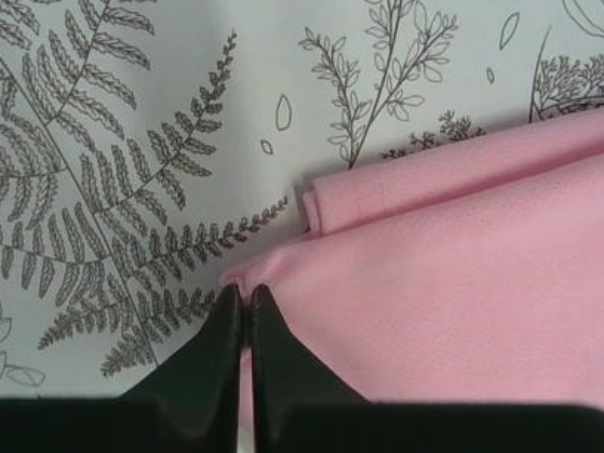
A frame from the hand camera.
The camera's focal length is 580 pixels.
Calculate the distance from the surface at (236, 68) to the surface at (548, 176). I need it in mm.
82 mm

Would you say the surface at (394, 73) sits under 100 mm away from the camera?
no

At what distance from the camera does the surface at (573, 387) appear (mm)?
173 mm

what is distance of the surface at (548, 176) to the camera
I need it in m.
0.151 m

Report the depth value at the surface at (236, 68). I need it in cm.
13.7 cm

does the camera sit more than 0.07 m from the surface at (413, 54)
yes

